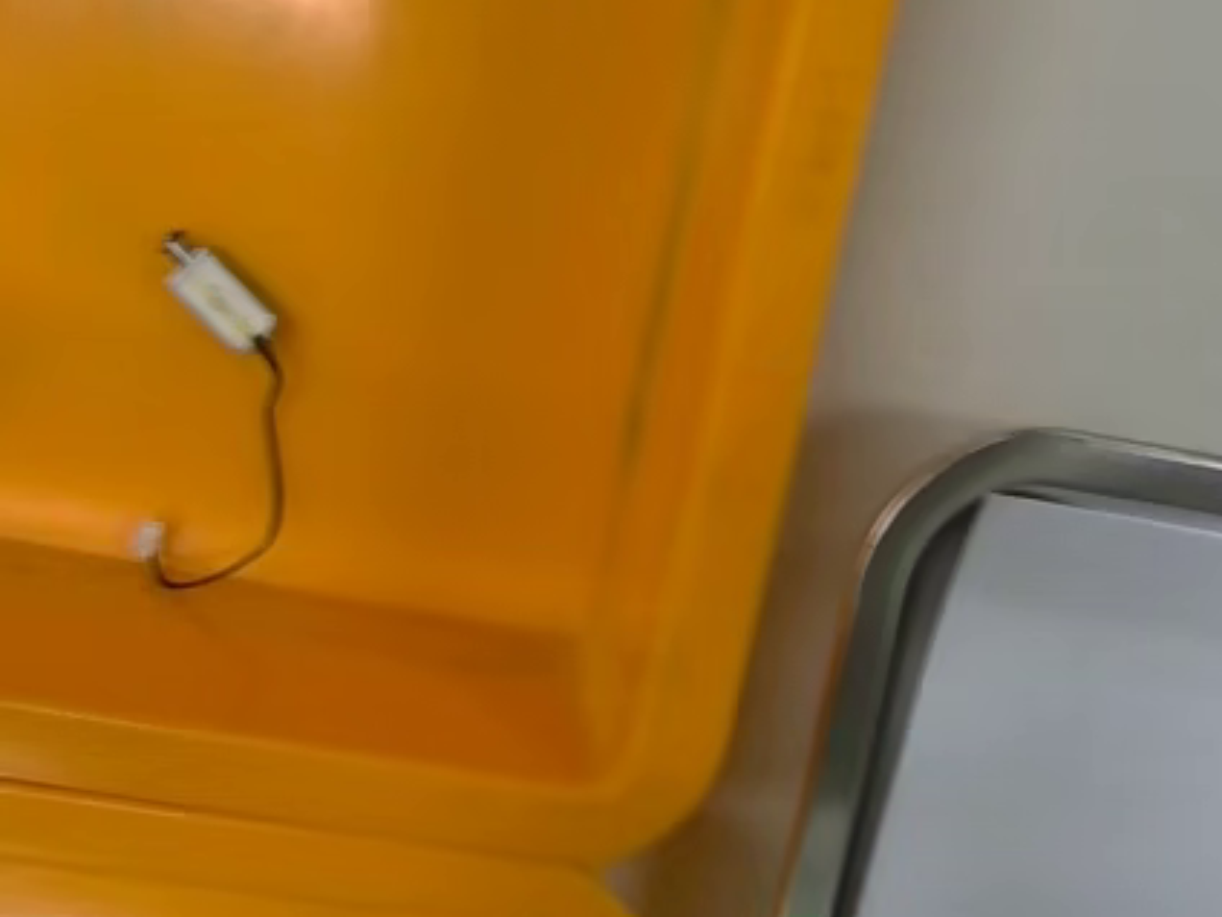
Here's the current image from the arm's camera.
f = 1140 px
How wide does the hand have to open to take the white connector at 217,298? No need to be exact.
1 cm.
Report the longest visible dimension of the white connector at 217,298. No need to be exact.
3 cm.
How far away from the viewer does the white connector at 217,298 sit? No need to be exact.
23 cm.
